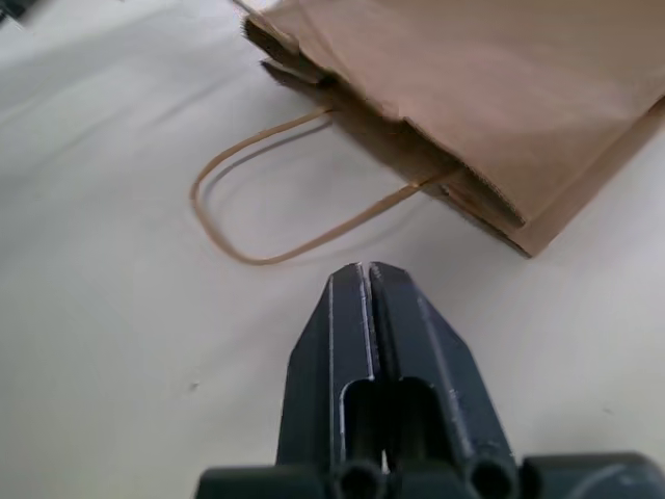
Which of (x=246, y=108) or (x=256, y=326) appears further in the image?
(x=246, y=108)

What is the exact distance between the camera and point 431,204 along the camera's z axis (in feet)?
0.595

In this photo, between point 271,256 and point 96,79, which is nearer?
point 271,256

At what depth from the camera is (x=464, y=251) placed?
16.4cm

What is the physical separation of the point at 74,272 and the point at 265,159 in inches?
4.14

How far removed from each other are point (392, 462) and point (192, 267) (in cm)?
13.7

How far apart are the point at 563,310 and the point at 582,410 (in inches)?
1.34

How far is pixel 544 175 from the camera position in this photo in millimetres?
153

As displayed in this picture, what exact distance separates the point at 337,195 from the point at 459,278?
6.8 cm

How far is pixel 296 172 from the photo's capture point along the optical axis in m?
0.205

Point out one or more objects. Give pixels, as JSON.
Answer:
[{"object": "bag", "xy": [499, 103]}]

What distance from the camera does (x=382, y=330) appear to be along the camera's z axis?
7.0 cm

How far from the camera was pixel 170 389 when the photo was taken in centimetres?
14.7

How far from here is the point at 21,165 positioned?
239mm

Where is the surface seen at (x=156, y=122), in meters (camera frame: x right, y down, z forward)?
(-0.104, -0.077, 0.247)

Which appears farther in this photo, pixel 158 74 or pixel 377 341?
pixel 158 74

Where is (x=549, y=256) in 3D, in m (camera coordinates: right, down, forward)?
(0.086, 0.003, 0.158)

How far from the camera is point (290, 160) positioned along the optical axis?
0.210 metres
